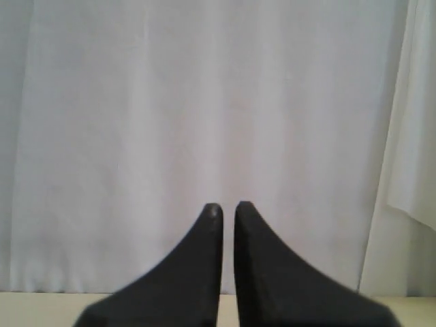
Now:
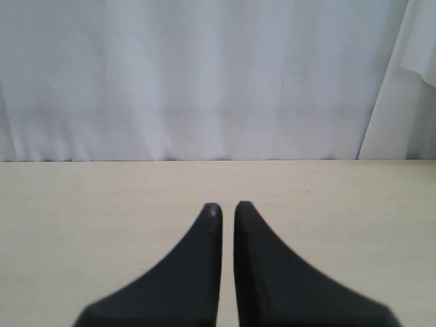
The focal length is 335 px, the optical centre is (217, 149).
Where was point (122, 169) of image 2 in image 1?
hidden
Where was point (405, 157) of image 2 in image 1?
[406, 294]
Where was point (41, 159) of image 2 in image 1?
[34, 290]
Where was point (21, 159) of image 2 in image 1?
[14, 289]
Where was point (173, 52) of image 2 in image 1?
[175, 186]
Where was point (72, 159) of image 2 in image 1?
[65, 290]
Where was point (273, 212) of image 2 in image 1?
out of view
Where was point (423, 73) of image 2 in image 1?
[409, 210]
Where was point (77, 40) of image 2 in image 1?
[89, 175]
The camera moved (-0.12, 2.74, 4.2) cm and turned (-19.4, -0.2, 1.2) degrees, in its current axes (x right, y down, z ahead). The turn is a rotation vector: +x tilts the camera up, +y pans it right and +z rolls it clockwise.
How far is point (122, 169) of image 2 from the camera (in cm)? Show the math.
In image 1: hidden, so can't triangulate
Estimated depth: about 68.4 cm
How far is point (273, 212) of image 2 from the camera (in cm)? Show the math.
In image 1: out of view, so can't triangulate
Estimated depth: about 54.5 cm
